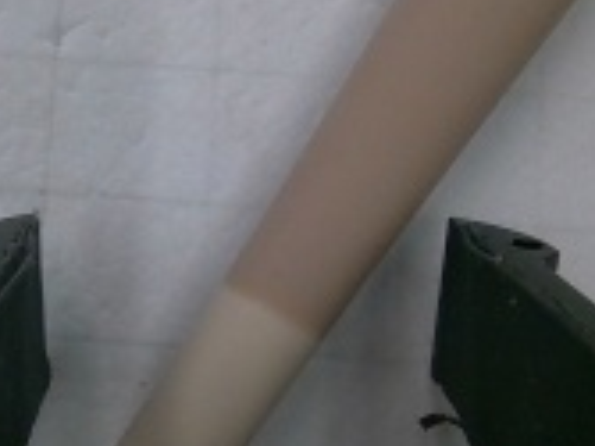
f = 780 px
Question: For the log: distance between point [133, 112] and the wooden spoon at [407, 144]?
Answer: roughly 3.9 centimetres

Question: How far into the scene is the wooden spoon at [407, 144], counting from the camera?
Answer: 9.9 centimetres from the camera.

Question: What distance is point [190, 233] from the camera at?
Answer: The camera is 10.9 centimetres from point [190, 233].

